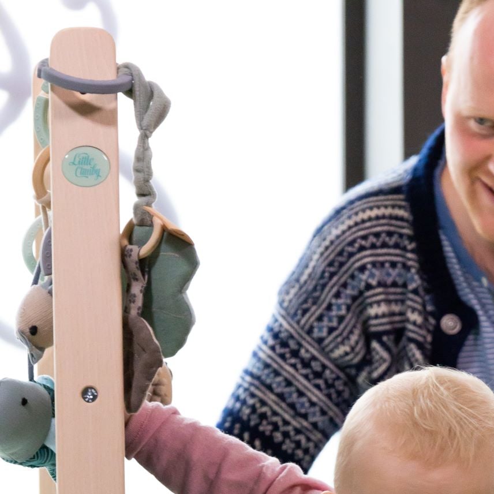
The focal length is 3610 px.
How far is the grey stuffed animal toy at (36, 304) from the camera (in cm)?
236.7
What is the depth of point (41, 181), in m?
2.463
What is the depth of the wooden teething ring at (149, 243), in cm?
233.5
